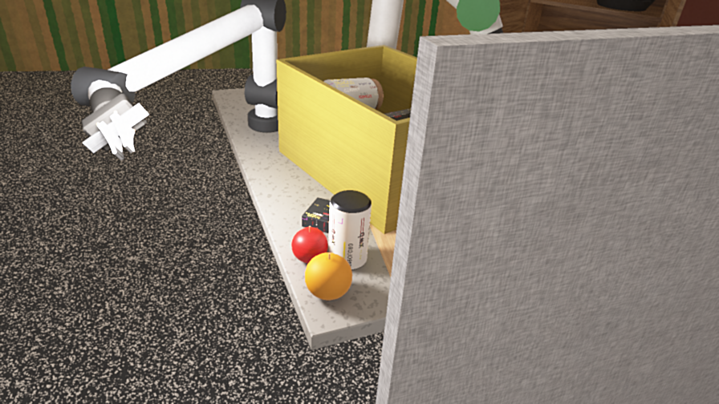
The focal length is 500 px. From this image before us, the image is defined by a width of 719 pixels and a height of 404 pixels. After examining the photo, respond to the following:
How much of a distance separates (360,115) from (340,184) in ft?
0.571

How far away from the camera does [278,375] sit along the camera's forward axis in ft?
5.212

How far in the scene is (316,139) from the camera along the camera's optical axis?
3.386ft

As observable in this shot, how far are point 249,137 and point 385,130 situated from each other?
523 millimetres

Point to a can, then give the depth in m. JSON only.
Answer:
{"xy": [350, 226], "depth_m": 0.781}

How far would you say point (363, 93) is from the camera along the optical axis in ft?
3.502

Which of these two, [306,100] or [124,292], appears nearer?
[306,100]

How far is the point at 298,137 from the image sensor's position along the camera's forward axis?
109.2cm

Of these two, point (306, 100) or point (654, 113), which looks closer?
point (654, 113)

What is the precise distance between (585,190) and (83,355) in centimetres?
170.7

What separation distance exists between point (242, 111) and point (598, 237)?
114.4cm

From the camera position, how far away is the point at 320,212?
0.930 meters

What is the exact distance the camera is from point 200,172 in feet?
8.740

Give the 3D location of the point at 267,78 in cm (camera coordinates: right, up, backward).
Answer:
(-22.6, 30.3, -122.4)

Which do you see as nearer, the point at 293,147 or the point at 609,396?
the point at 609,396

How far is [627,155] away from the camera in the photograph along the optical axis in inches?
14.41

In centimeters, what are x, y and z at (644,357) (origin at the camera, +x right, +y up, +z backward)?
(32.2, -17.5, -56.3)

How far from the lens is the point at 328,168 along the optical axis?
40.35 inches
